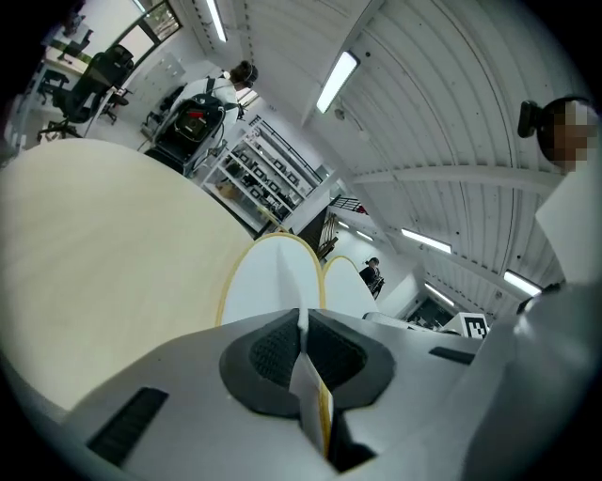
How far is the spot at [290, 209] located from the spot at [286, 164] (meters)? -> Estimated: 1.04 m.
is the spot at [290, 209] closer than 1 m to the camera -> No
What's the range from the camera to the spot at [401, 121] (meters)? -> Looks like 1.35 m.
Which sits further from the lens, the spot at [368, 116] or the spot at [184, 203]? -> My answer is the spot at [368, 116].
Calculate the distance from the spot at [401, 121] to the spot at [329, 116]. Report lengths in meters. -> My estimate is 1.56 m.
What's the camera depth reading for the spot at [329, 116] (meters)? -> Roughly 2.32 m.
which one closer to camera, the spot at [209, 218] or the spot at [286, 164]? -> The spot at [209, 218] is closer to the camera.
